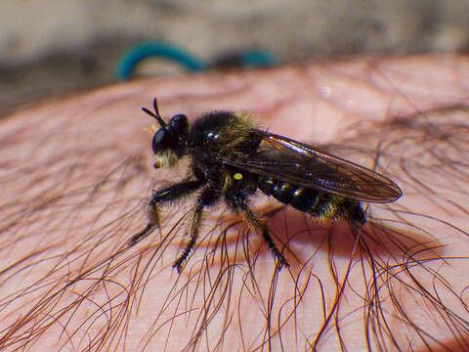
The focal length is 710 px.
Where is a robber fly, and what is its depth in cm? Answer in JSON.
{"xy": [255, 169], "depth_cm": 5.1}
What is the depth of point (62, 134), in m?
0.07
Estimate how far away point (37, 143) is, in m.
0.07
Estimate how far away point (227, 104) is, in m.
0.07
